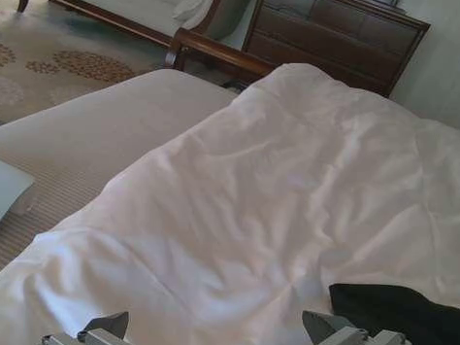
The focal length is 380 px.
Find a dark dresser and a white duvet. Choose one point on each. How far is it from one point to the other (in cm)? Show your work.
Dark dresser: at (361, 39), depth ≈ 252.4 cm
White duvet: at (312, 185), depth ≈ 68.2 cm
Offset in the image plane ≈ 149.3 cm
Depth offset = 252.4 - 68.2 = 184.2 cm
Straight-line distance = √(offset in the image plane² + depth offset²) = √(149.3² + 184.2²) = 237.1 cm
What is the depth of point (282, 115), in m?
0.898
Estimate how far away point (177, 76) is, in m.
1.492
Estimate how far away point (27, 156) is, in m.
0.807
